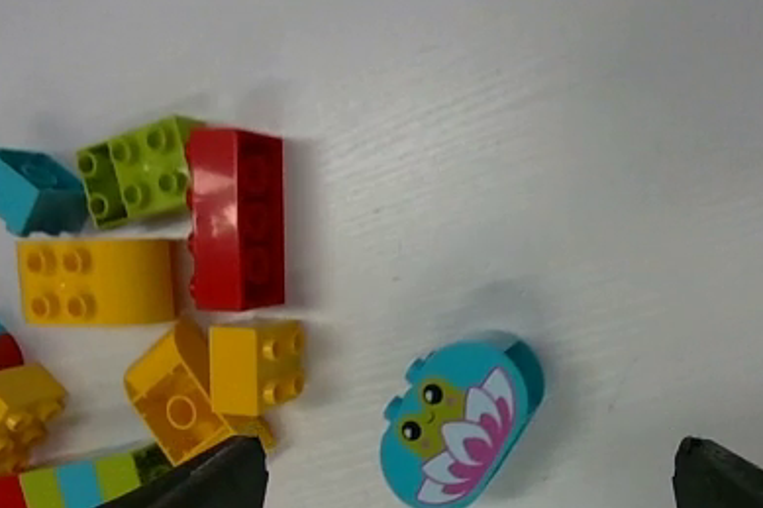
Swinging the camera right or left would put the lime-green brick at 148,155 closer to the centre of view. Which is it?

left

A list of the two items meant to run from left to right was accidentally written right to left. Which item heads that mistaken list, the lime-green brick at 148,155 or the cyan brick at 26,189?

the lime-green brick

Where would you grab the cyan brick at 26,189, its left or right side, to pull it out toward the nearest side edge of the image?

left

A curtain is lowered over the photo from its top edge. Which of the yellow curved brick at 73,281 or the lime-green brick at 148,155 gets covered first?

the lime-green brick

